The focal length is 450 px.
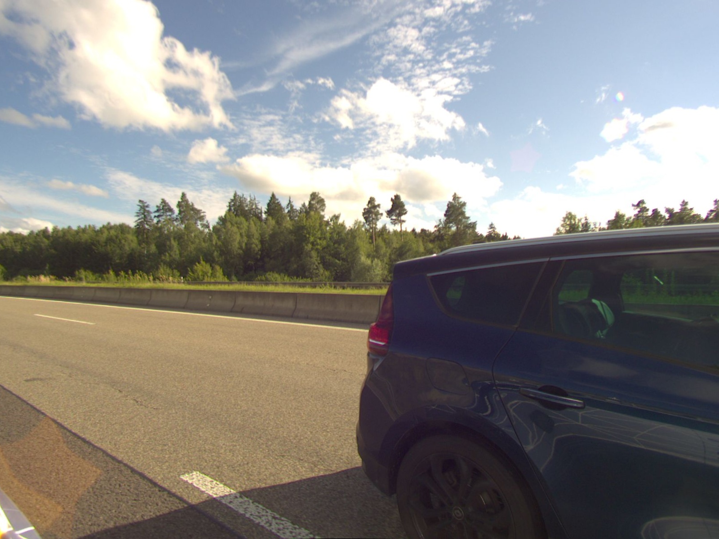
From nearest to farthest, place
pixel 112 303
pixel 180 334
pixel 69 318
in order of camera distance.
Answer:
pixel 180 334 < pixel 69 318 < pixel 112 303

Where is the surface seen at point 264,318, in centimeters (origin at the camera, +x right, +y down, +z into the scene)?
(-320, 159, 1499)

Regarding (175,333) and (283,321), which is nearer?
(175,333)

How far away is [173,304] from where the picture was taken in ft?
65.2

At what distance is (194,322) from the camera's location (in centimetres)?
1377

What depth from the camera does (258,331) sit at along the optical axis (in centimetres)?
1157

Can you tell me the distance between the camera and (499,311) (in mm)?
2081

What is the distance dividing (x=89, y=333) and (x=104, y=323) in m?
2.92

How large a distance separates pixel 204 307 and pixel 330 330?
9085 millimetres

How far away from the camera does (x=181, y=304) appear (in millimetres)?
19586

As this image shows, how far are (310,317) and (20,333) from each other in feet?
25.9

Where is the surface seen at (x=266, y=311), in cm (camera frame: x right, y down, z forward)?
(-332, 145, 1578)

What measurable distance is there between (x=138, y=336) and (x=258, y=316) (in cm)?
510

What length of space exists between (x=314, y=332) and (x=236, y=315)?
20.8ft

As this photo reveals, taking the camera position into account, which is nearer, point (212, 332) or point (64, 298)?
point (212, 332)

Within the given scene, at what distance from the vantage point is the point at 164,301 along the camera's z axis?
20628 millimetres

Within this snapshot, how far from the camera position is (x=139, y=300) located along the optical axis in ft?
72.9

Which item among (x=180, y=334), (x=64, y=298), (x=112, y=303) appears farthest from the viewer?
(x=64, y=298)

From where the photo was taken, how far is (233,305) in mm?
17140

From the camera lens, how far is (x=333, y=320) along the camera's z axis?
44.5ft

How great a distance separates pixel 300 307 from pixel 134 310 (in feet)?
31.5

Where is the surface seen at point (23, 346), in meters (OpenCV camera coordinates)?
(-7.30, 1.62, 9.47)
